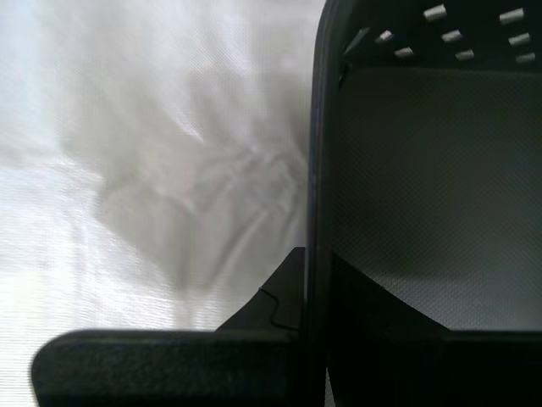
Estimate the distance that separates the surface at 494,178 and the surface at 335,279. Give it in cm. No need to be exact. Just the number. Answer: 11
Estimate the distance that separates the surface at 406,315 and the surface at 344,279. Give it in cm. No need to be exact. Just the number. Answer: 2
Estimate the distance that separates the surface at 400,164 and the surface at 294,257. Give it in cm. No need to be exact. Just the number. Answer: 8
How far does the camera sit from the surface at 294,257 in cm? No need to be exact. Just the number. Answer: 9
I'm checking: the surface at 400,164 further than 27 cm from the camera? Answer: Nope.
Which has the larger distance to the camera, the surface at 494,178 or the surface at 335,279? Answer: surface at 494,178
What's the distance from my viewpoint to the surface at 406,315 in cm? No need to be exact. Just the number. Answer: 6
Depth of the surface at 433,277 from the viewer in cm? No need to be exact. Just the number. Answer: 15
